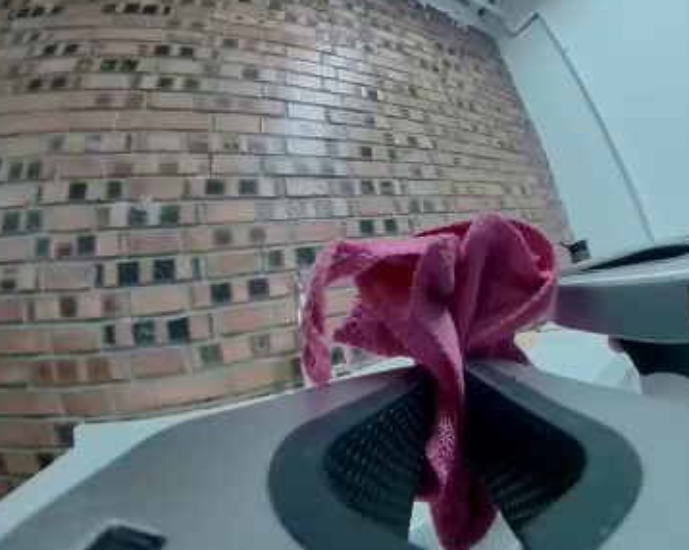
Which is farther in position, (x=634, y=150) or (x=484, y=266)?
(x=634, y=150)

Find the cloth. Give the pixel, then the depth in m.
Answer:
(449, 281), 0.089 m

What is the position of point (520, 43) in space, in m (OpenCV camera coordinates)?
(0.994, -1.429, 1.193)

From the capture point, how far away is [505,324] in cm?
9.1

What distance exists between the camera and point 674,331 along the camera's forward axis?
0.222 feet

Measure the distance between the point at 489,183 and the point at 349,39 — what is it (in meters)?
0.802

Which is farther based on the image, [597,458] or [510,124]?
[510,124]

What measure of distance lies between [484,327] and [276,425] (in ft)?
0.229

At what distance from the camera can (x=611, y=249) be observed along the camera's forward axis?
1020 millimetres

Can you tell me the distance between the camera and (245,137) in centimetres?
71.6

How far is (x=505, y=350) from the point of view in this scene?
0.094 metres

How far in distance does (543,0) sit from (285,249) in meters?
1.971

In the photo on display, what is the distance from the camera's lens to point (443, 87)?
103.3 centimetres

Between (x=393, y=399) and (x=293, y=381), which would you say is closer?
(x=393, y=399)

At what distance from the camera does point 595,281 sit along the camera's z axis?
9.3 centimetres

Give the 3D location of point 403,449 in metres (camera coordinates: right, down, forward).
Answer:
(0.016, 0.058, 0.090)

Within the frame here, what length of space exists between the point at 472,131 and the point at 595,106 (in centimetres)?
72.0

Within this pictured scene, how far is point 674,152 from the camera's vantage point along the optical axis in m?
0.630
